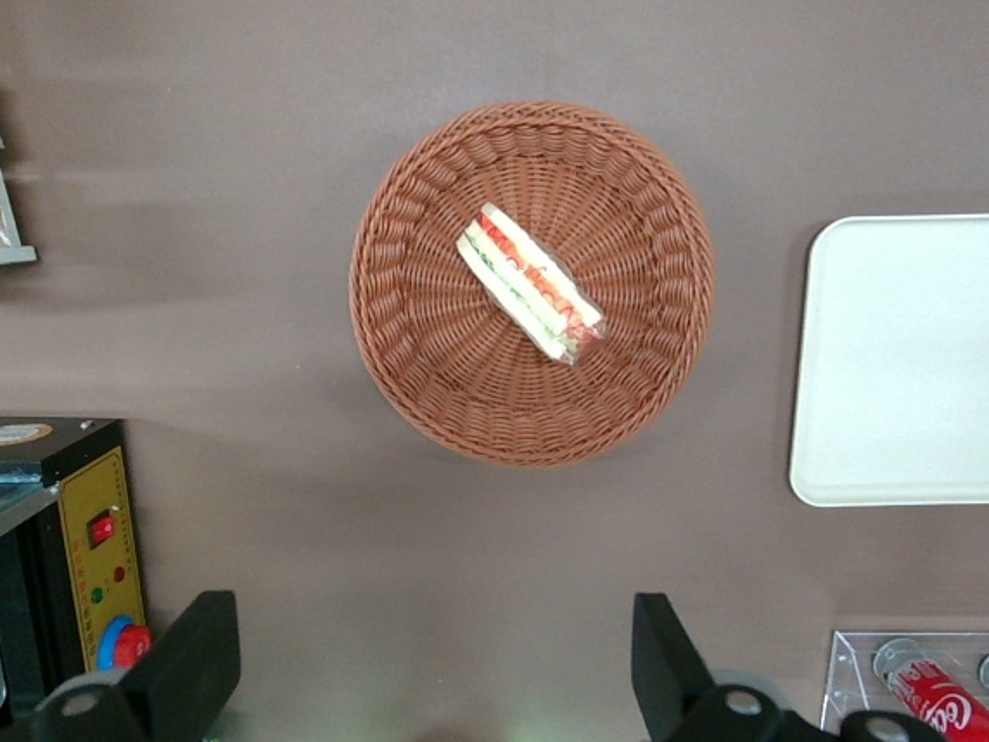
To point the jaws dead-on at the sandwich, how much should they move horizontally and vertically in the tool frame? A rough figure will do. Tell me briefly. 4 centimetres right and 7 centimetres up should do it.
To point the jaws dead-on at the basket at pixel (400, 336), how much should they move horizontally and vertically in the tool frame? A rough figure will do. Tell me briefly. 6 centimetres left and 3 centimetres up should do it.
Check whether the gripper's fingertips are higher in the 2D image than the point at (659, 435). No.
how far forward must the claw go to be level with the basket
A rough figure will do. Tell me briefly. 43 centimetres from the fingertips.
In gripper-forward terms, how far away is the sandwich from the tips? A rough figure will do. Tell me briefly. Approximately 35 centimetres.
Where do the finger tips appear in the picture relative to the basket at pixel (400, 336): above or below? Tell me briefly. In the picture, the finger tips are below the basket at pixel (400, 336).
